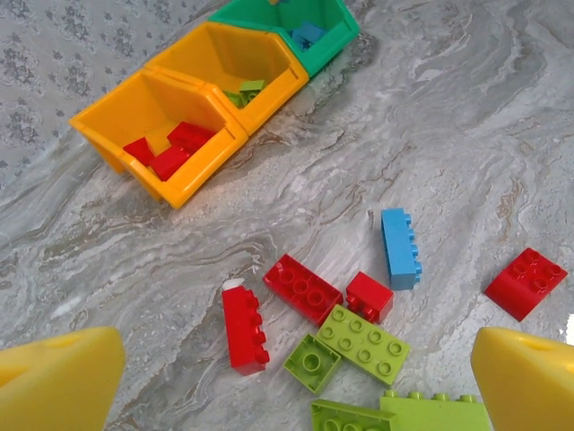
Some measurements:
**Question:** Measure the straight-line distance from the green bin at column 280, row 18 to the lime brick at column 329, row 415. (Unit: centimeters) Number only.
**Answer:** 55.7

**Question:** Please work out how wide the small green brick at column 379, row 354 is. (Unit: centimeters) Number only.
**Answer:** 3.2

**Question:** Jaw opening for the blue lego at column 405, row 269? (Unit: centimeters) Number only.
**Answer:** 2.5

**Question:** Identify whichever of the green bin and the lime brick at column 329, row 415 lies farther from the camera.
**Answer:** green bin

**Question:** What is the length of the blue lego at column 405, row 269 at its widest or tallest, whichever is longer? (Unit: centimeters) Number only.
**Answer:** 6.9

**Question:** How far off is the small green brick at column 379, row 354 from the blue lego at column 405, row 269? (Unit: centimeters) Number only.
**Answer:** 6.7

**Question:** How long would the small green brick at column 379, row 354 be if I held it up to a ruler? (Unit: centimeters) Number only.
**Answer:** 6.3

